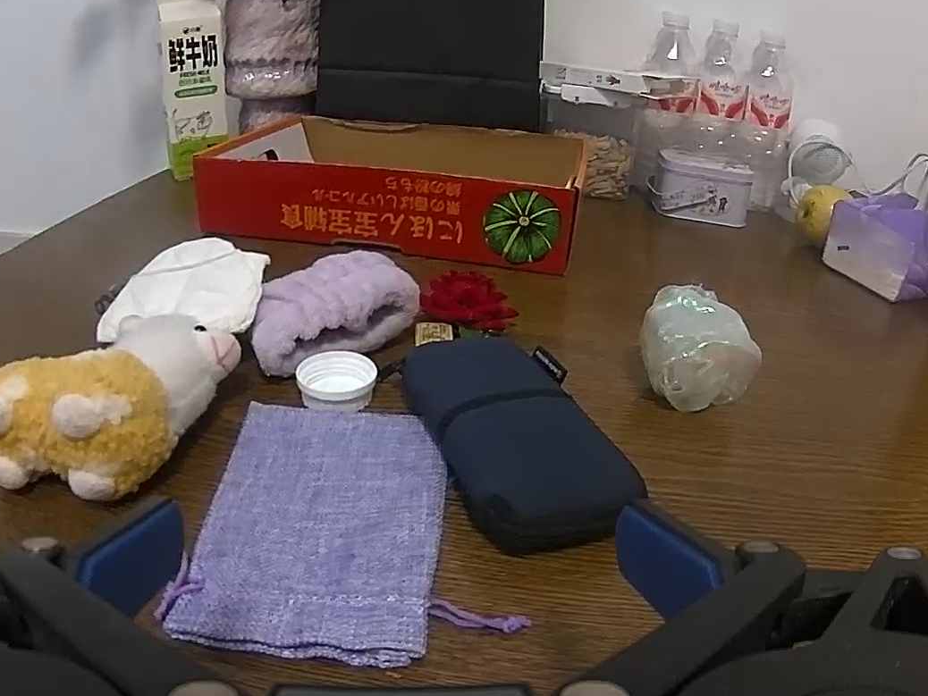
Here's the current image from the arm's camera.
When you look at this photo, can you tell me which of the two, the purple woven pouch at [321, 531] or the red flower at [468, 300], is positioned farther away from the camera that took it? The red flower is further away.
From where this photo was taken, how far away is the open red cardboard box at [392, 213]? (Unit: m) Its depth is about 0.512 meters.
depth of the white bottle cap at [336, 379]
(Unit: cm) Around 33.5 centimeters.
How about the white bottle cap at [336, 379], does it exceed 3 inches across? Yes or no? no
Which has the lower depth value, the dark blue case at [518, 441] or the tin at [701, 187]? The dark blue case is in front.
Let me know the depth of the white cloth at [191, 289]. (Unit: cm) It's roughly 37.2 centimeters from the lens.
